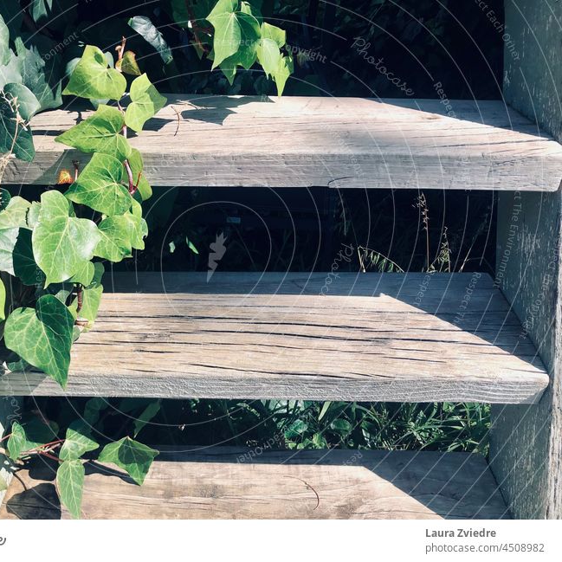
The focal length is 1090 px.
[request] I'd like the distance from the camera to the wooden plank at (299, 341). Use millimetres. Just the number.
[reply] 1433
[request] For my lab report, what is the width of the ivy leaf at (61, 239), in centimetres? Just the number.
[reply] 7.5
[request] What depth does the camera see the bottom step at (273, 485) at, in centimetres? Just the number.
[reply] 157.8
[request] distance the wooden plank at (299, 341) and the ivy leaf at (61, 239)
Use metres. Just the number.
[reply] 0.366
